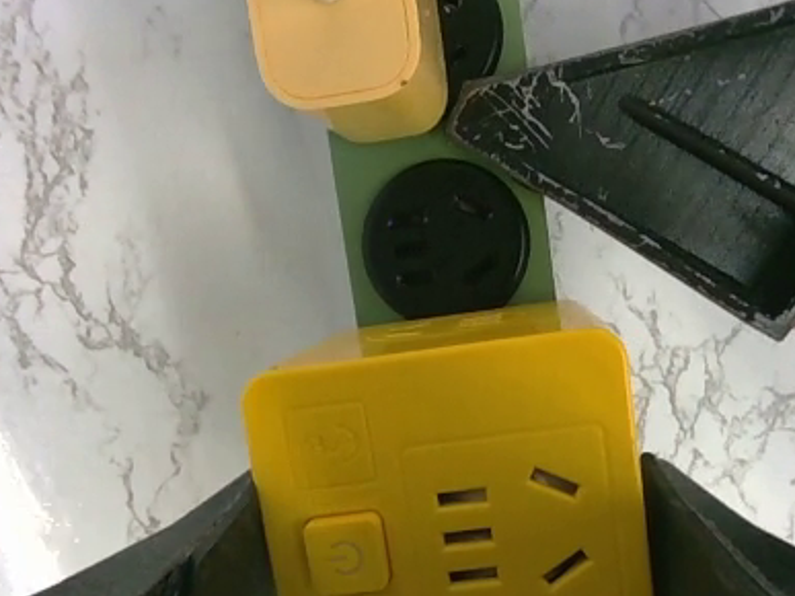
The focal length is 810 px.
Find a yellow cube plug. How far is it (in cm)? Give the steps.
Location: (446, 465)
Edge pixels: (268, 539), (641, 492)
Size in pixels = √((641 − 268)² + (539 − 492)²) = 376 px
Physical size ≈ 5.7 cm
Distance = focal length × physical size ÷ size in pixels = 810 × 5.7 ÷ 376 = 12.3 cm
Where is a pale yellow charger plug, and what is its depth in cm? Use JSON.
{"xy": [350, 54], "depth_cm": 12.9}
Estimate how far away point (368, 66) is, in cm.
12.9
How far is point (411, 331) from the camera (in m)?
0.15
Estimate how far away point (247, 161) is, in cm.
22.4
